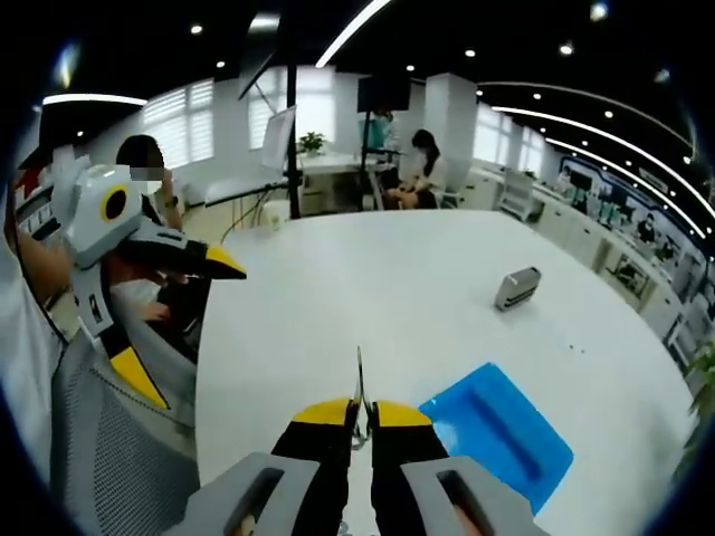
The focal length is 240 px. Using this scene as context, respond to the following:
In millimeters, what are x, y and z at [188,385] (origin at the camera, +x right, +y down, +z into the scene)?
(-231, 135, 234)

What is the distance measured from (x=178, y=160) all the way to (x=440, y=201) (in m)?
3.927

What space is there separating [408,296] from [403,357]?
0.439ft

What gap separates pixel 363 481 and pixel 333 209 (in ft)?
8.913

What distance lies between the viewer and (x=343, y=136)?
3.365 m

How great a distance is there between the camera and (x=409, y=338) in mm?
328

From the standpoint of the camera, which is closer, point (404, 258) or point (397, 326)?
point (397, 326)

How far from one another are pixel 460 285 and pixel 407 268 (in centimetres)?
11.6

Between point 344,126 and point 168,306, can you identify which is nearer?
point 168,306

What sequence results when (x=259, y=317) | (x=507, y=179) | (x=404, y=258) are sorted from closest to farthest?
1. (x=259, y=317)
2. (x=404, y=258)
3. (x=507, y=179)

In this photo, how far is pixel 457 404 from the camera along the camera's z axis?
239 mm

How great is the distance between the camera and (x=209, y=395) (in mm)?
225

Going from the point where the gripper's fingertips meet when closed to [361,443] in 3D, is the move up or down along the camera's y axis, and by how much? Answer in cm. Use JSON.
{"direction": "down", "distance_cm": 10.0}

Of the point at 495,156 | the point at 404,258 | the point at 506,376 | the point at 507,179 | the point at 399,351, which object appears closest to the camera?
the point at 506,376

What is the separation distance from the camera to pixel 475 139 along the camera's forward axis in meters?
3.408

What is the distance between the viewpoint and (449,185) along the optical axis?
2.054 meters

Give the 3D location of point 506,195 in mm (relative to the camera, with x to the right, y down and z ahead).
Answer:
(1729, -1053, 2266)

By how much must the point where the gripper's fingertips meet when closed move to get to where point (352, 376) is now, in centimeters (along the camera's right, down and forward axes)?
(-1.3, 5.0, 14.8)

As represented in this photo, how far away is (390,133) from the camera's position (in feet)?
5.316

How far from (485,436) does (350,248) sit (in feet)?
1.494

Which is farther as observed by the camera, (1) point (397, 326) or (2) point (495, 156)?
(2) point (495, 156)

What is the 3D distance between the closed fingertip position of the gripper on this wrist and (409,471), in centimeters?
7.8

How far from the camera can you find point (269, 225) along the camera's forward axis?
1.833 ft

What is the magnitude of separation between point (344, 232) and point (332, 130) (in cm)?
358.8

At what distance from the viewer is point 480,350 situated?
1.019 ft

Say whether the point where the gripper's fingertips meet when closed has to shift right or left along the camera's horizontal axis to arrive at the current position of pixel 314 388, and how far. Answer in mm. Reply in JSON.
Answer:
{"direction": "left", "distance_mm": 58}

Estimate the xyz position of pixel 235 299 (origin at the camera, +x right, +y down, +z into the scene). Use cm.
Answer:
(-21.9, 2.6, 37.3)
